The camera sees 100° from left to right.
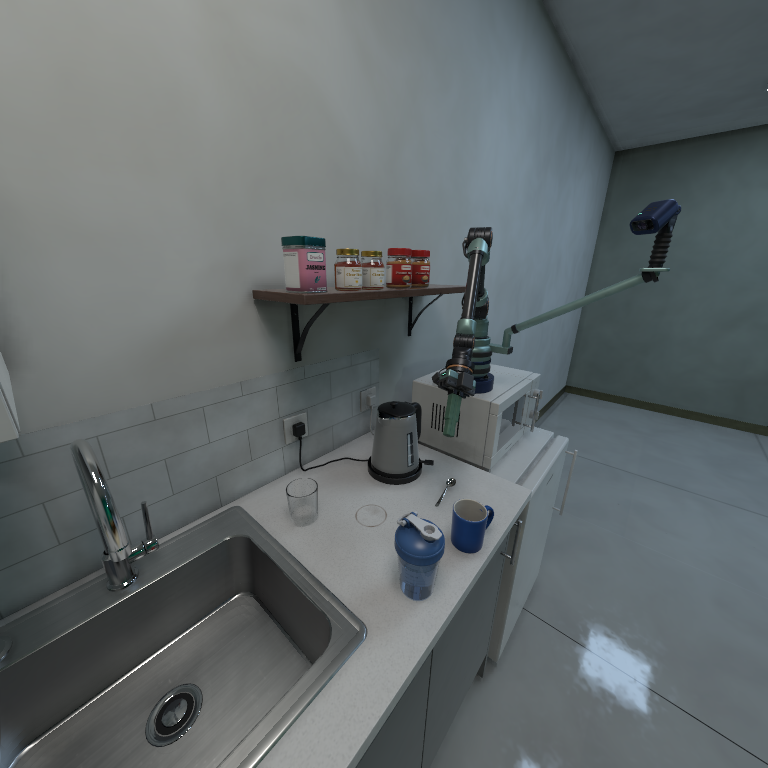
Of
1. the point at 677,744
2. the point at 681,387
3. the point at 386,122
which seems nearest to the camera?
the point at 386,122

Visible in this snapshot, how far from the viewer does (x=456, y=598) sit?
2.114 feet

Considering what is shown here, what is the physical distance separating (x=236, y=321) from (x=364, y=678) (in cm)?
76.8

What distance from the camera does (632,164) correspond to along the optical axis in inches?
135.18

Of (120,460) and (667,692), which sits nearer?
(120,460)

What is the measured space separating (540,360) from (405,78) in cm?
262.8

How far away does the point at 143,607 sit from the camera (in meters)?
0.663

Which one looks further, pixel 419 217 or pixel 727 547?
pixel 727 547

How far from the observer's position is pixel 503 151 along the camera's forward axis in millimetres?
1628

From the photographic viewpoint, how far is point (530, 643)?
1.404 meters

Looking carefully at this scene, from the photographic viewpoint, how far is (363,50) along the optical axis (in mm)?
898

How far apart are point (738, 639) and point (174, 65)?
9.057ft

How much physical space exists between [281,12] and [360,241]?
0.516 meters

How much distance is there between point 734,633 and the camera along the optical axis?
145.5 centimetres

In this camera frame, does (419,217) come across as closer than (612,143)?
Yes

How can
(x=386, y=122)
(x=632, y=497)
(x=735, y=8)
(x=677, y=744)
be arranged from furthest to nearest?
(x=632, y=497) > (x=735, y=8) > (x=677, y=744) > (x=386, y=122)

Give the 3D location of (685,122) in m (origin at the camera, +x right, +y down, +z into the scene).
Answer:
(2.646, -2.295, 2.815)

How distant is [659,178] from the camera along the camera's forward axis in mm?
3327

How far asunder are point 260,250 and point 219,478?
0.605 metres

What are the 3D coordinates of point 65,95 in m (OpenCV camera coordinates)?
(-0.509, -0.461, 0.513)

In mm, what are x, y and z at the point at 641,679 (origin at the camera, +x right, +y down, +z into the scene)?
(1032, 1184, 1285)

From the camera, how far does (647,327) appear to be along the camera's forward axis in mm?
3678

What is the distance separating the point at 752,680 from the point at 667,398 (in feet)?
10.479
